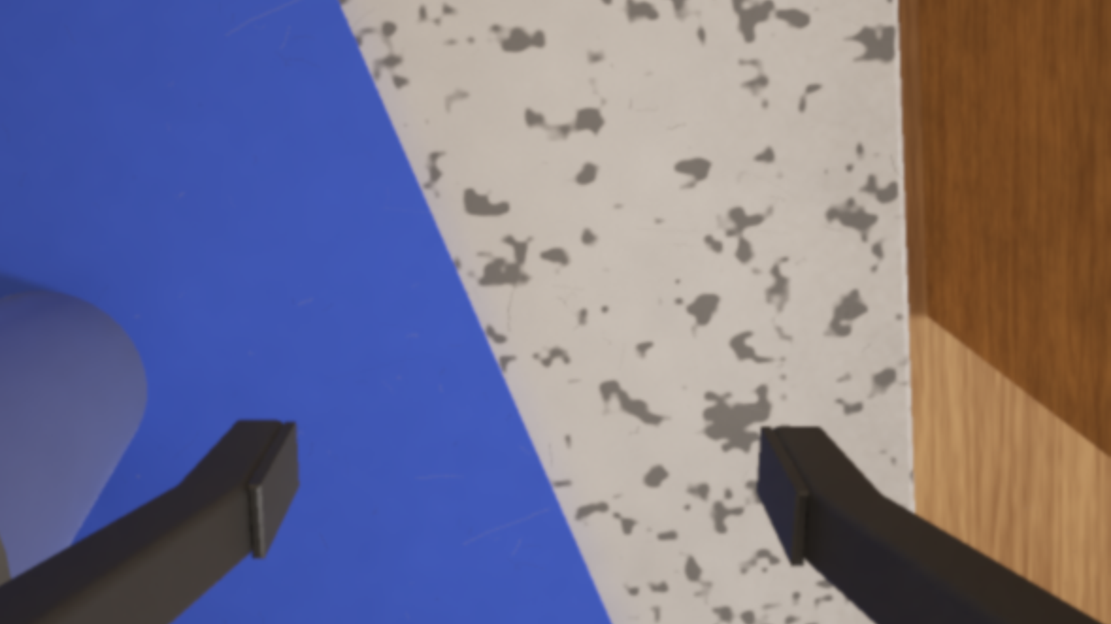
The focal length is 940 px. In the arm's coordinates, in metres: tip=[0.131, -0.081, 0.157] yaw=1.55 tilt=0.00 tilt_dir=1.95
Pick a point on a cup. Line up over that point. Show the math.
Cup: pixel (8, 440)
Going straight down, the gripper lands at: (527, 259)
Error right in the picture ~ -0.101 m
Error up in the picture ~ -0.016 m
Picture right, in the arm's axes = (cos(yaw), sin(yaw)) = (cos(1.55), sin(1.55)) = (0.021, 1.000)
Picture up, in the arm's axes = (-sin(yaw), cos(yaw)) = (-1.000, 0.021)
Move = error right * picture right + error up * picture up = -0.101 * (0.021, 1.000) + (-0.016) * (-1.000, 0.021) = (0.014, -0.101) m
Target = tip + move = (0.131, -0.081) + (0.014, -0.101) = (0.145, -0.182) m
Length of the move = sqrt(0.014**2 + (-0.101)**2) = 0.102 m
Lined up before the move (within 0.02 m)? 0.102 >= 0.02, so no
